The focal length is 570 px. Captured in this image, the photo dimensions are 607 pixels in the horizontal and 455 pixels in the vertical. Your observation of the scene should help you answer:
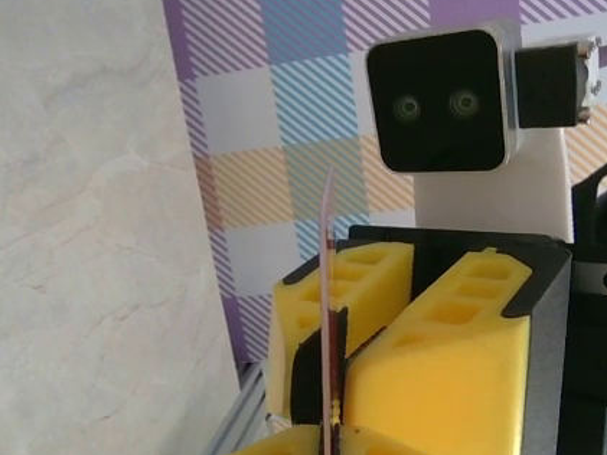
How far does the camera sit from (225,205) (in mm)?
678

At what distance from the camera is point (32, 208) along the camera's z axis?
0.36 m

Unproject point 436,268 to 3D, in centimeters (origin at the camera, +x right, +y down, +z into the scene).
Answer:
(4.0, 1.2, 17.0)

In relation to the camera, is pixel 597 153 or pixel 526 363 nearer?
pixel 526 363

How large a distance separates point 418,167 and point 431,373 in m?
0.09

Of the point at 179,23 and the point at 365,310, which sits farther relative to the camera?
the point at 179,23

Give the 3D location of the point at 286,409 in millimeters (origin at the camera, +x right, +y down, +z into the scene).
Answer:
(-3, 36, 110)

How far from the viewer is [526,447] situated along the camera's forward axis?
113mm

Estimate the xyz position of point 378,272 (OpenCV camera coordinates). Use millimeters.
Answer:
(19, 12, 146)

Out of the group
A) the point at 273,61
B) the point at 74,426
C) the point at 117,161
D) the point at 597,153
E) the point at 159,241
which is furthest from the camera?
the point at 273,61

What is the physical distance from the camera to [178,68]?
646mm

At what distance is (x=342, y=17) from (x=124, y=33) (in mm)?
231

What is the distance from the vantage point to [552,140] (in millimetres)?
162

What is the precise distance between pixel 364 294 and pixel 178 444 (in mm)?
426

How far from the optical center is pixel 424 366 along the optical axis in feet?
0.34

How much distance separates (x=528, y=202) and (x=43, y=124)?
0.32 m

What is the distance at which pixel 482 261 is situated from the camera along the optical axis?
142 mm

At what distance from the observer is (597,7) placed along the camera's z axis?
1.792 feet

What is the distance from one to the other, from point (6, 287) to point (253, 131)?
1.213 ft

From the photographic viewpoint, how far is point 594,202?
0.22 metres

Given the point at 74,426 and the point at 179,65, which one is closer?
the point at 74,426

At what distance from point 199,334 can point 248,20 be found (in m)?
0.34

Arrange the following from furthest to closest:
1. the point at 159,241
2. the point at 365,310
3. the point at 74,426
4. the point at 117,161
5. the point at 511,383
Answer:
the point at 159,241, the point at 117,161, the point at 74,426, the point at 365,310, the point at 511,383
